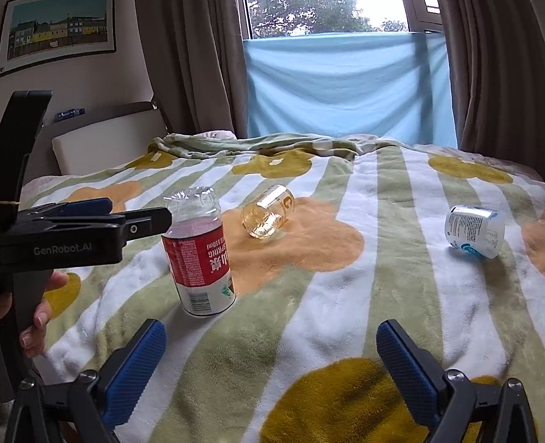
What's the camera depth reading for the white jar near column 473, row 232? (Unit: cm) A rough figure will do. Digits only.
22
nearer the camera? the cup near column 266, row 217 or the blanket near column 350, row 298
blanket
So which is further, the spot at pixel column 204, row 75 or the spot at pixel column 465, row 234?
spot at pixel column 204, row 75
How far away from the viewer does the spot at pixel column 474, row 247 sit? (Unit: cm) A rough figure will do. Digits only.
22
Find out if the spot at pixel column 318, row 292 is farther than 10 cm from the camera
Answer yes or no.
yes
